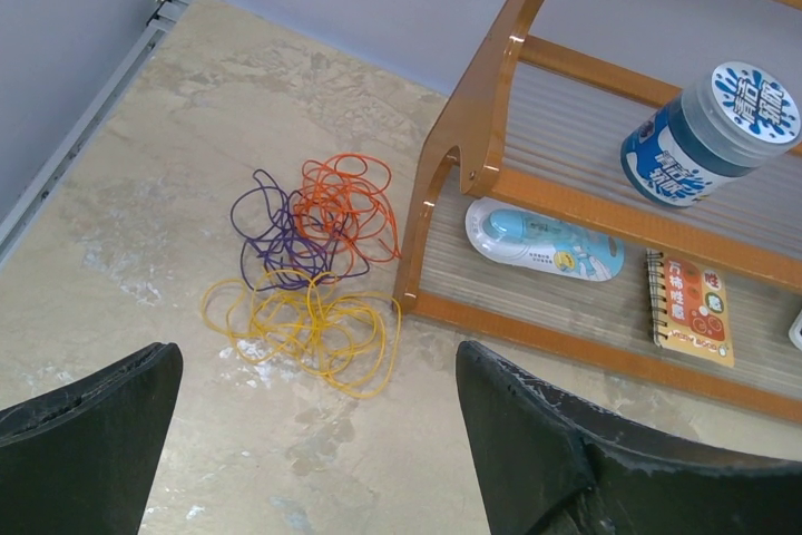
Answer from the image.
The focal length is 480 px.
1. Seen from the wrist camera, is moving the jar toward the wooden rack at pixel <541, 167> a move to the right or to the left?
left
2. Advancing 46 cm: do the gripper fingertips stop short of the wooden rack at pixel <541, 167>? Reply YES or NO.
NO
